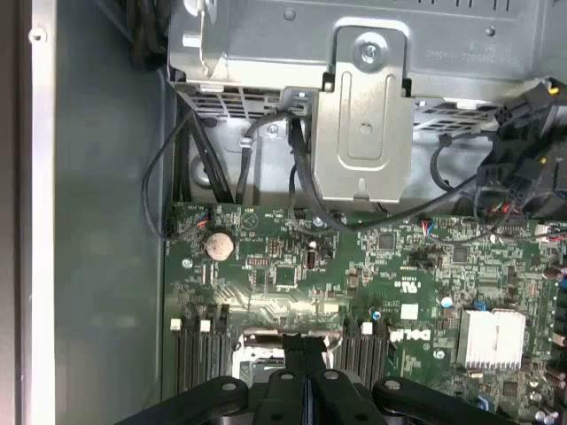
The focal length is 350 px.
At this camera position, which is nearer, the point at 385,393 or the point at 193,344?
the point at 385,393

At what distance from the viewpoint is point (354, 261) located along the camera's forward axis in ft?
0.867

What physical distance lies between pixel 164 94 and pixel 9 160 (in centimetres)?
15.0

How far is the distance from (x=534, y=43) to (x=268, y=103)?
140mm

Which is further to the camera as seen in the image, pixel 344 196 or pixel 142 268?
pixel 142 268

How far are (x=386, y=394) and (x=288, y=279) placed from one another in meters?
0.161

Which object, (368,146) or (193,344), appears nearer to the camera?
(368,146)

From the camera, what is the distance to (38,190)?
10.8 centimetres

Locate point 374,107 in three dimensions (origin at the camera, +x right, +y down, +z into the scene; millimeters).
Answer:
(45, -54, 173)

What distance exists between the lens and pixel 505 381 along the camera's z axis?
0.908 ft

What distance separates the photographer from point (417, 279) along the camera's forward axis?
267 mm

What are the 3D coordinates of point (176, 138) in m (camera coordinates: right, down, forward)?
(-0.081, -0.059, 0.264)

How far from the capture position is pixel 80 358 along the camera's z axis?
0.465 feet

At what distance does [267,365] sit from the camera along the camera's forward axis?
26.3cm

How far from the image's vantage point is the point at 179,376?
263 mm

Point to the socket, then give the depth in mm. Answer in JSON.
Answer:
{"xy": [258, 350], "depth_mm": 259}

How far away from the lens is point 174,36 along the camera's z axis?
0.164m

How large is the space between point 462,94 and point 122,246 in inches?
7.59
